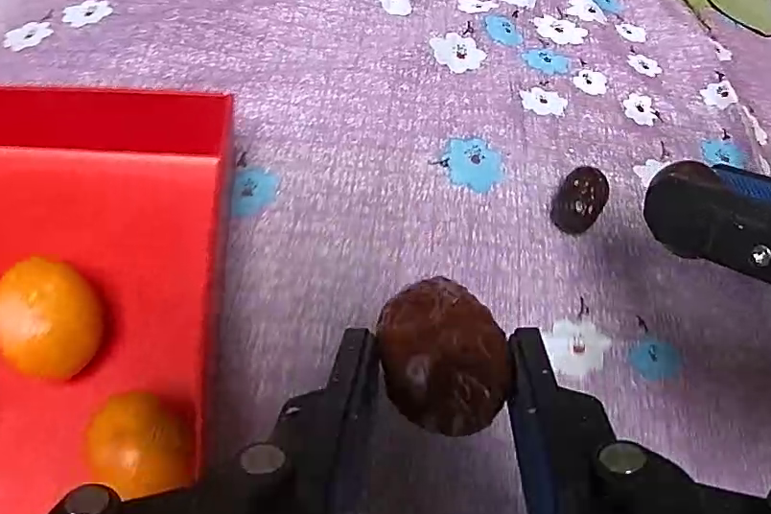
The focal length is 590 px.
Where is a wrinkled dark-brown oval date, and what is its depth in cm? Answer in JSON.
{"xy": [442, 340], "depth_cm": 11.0}
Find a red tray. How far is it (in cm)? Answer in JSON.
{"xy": [111, 184], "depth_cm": 19.2}
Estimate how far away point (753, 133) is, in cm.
27.8
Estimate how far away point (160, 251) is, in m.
0.18
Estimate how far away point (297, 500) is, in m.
0.07
